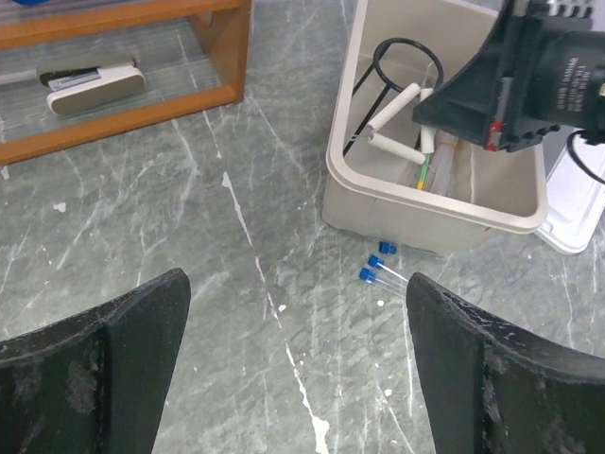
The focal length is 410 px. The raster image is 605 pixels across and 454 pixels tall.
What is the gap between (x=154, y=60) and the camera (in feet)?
1.768

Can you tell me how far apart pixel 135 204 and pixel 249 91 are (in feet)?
0.703

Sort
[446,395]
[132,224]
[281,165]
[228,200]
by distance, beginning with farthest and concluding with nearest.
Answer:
[281,165]
[228,200]
[132,224]
[446,395]

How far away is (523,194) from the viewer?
0.397 meters

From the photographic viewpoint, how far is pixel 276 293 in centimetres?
44.5

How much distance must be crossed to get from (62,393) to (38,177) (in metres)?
0.454

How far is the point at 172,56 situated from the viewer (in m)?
0.548

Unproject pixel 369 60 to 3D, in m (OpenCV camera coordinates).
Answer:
(0.091, -0.227, 0.553)

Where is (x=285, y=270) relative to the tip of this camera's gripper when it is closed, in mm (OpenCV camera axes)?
(-16, 30, 308)

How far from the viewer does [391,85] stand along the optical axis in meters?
0.426

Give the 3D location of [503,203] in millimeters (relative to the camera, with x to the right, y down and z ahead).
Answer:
(213, -24, 424)

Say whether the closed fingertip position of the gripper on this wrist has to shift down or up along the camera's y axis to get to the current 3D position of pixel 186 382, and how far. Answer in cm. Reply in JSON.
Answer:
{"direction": "down", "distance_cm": 13.2}

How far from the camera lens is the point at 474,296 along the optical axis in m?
0.486

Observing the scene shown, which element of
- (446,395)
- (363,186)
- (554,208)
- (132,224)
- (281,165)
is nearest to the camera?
(446,395)

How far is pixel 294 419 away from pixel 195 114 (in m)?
0.373

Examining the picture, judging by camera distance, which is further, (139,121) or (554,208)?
(554,208)

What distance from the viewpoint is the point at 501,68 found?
26.2 centimetres

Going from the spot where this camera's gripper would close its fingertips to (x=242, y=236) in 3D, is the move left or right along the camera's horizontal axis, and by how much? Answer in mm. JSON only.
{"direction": "left", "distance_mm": 65}

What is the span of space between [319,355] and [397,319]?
99mm

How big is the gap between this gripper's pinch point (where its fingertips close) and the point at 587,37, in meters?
0.231

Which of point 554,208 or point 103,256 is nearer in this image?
point 103,256

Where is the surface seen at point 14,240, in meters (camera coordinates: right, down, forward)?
(-0.292, 0.014, 0.418)

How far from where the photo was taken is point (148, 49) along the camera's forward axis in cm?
54.4

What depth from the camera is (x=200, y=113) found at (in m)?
0.520

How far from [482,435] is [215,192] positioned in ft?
1.412

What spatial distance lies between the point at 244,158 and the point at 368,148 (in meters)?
0.163
